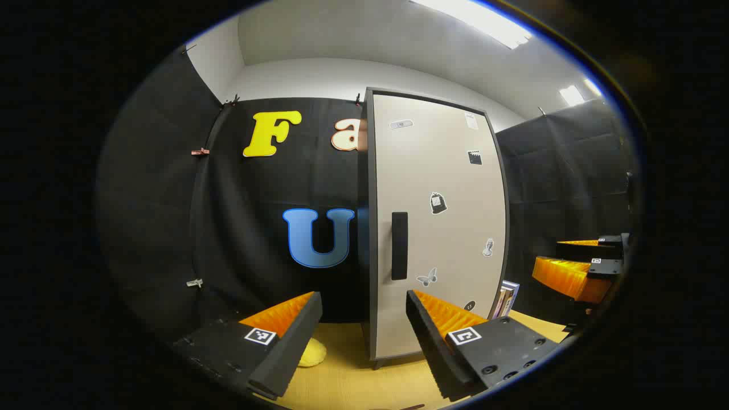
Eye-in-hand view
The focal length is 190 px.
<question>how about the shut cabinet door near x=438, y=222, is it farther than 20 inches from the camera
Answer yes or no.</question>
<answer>No</answer>
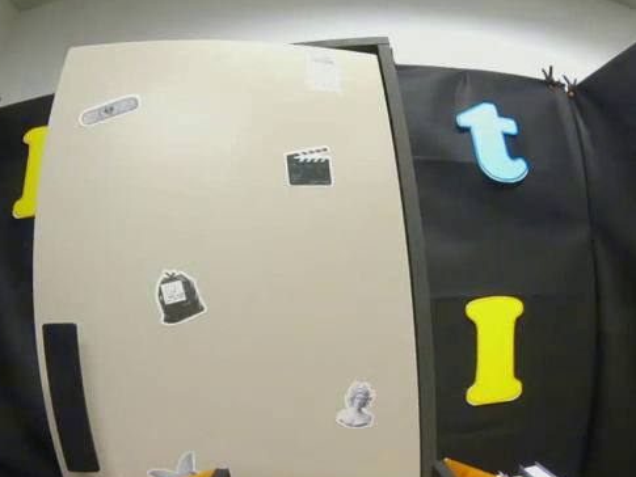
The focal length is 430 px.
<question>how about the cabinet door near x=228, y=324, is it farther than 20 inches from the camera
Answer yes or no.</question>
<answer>No</answer>
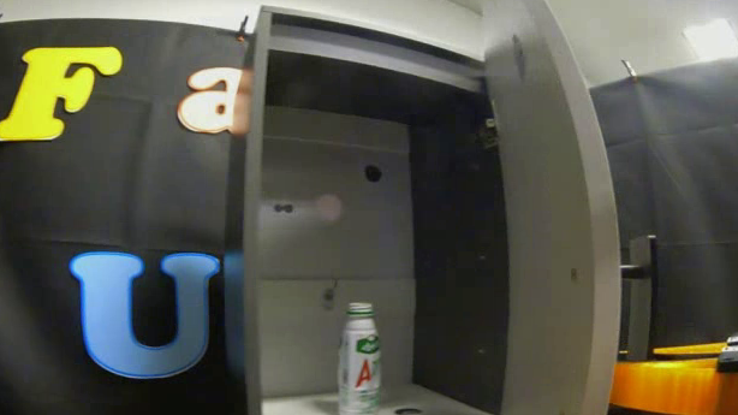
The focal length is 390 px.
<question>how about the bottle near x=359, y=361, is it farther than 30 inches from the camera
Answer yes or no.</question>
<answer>No</answer>
